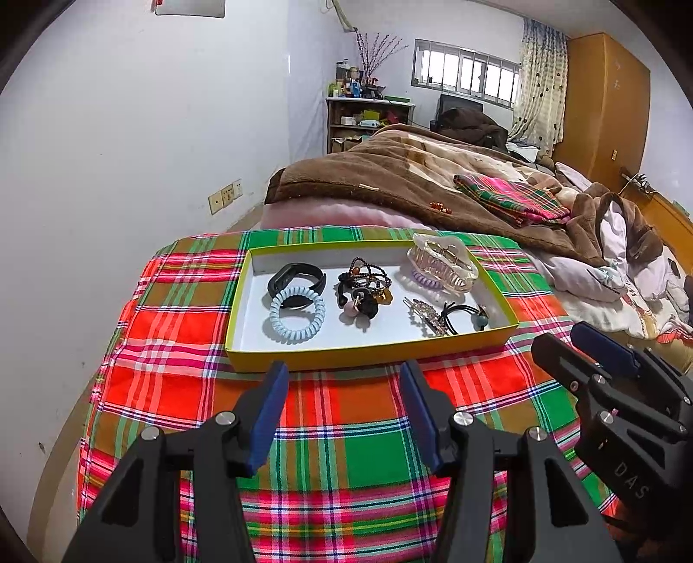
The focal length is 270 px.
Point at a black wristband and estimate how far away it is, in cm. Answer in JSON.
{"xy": [289, 270], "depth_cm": 30.1}
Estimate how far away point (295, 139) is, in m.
1.583
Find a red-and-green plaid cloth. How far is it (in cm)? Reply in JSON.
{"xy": [345, 487], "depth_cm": 15.4}
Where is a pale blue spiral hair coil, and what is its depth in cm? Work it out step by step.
Location: (306, 333)
Endpoints: (269, 313), (325, 313)
Apparent size = 325 - 269 = 56 px
Real size ≈ 5.3 cm
Distance = focal length · real size / apparent size = 270 · 5.3 / 56 = 25.6 cm
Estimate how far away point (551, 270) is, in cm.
46.8
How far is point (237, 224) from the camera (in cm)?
128.0
